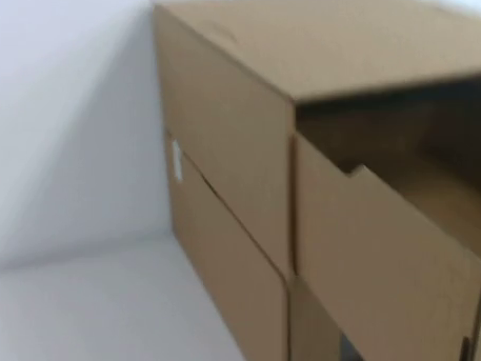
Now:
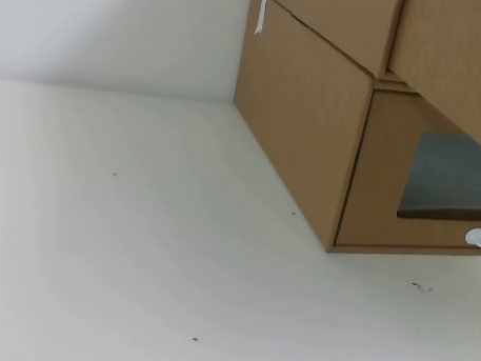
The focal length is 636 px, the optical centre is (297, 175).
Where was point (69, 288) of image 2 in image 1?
out of view
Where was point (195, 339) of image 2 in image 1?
out of view
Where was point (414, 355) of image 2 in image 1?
out of view
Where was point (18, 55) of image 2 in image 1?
out of view
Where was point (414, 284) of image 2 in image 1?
out of view
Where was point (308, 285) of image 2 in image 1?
out of view
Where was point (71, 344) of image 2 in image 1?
out of view
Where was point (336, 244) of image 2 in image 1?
out of view
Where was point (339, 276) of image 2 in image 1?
out of view
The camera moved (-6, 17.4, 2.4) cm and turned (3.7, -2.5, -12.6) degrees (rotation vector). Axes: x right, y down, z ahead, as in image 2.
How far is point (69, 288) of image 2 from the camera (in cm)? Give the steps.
Match in image 1: out of view, so can't triangulate
Depth: about 37.0 cm
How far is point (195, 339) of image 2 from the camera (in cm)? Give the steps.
Match in image 1: out of view, so can't triangulate
Depth: about 35.4 cm
